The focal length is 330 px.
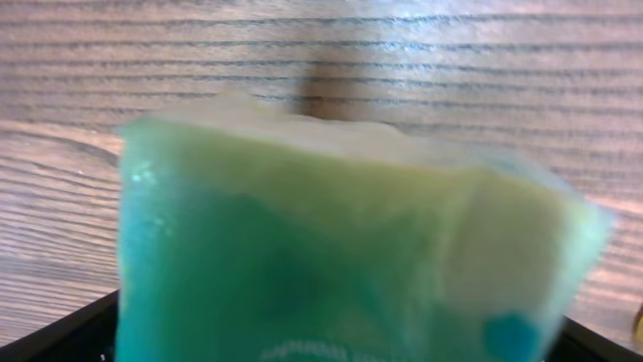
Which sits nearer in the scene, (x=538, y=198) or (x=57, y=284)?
(x=538, y=198)

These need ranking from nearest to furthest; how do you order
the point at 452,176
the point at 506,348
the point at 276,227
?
the point at 506,348, the point at 276,227, the point at 452,176

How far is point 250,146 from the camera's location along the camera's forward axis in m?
0.122

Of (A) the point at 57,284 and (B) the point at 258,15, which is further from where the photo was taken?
(A) the point at 57,284

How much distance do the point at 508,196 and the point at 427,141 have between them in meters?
0.040

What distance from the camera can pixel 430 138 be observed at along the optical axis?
138 millimetres

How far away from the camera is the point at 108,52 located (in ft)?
0.439

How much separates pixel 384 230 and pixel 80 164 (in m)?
0.140

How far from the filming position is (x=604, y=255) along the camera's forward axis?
0.492 ft

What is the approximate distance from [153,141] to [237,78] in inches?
1.67

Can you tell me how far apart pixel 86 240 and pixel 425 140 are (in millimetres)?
170

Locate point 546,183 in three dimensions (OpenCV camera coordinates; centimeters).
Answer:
(9.7, 0.1, 14.0)

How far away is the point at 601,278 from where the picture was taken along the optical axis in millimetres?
154

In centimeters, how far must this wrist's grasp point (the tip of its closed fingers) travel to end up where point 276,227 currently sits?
2.6

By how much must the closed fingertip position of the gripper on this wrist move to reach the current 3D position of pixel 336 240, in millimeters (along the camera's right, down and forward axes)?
(5, -15, 11)

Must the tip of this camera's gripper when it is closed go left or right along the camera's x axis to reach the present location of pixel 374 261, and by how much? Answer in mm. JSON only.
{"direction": "right", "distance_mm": 17}

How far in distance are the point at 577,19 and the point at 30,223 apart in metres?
0.257

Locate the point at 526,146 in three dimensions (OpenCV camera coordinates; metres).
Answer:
(0.086, -0.015, 0.137)

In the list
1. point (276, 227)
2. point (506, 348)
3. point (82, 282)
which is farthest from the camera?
point (82, 282)

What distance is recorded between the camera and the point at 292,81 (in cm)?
13.4

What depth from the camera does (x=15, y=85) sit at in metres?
0.140

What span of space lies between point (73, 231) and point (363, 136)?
149mm

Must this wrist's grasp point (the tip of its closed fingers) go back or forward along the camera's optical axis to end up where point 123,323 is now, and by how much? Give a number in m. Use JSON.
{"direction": "back", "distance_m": 0.018}

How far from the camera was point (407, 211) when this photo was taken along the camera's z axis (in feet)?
0.384

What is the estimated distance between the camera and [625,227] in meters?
0.145

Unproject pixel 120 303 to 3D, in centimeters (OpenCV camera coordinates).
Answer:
(-4.8, 2.9, 7.6)
